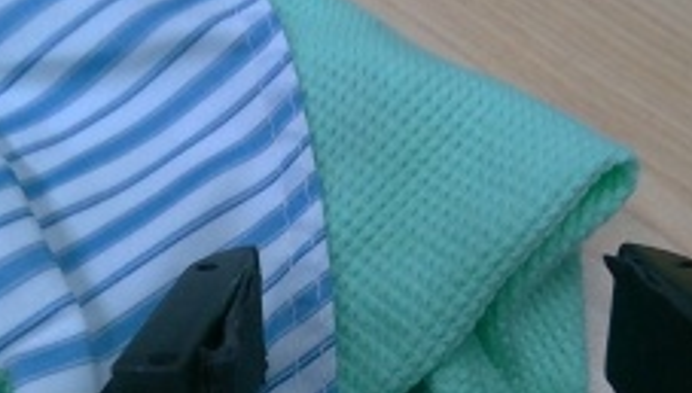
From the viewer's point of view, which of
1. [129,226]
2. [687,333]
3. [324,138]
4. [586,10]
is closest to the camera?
[687,333]

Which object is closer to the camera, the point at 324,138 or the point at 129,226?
the point at 129,226

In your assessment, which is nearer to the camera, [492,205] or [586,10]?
[492,205]

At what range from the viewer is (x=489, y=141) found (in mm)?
119

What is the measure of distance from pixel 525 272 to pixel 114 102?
7.2 cm

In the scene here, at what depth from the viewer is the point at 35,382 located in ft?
0.273

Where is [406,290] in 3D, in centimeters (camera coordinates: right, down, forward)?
(1.1, 1.6, 11.2)

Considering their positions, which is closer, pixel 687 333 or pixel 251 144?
pixel 687 333

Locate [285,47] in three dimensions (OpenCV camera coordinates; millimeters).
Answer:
(-11, -27, 124)

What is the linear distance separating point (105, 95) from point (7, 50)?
0.017m

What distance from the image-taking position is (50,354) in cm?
8.4

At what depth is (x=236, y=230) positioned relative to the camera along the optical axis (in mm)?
101

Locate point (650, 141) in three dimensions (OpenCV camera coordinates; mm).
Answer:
(68, -12, 146)

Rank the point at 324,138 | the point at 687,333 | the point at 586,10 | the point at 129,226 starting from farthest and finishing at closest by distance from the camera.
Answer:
the point at 586,10, the point at 324,138, the point at 129,226, the point at 687,333

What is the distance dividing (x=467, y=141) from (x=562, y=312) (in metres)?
0.034

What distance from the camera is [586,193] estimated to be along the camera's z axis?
10.4cm

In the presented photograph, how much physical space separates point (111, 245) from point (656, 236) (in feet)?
0.347

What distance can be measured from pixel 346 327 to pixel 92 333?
3.8 cm

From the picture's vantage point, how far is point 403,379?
10.9cm

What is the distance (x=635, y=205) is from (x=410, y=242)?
56 millimetres

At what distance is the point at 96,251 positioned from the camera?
97 millimetres

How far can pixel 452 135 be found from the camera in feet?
0.393

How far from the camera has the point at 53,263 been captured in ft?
0.295
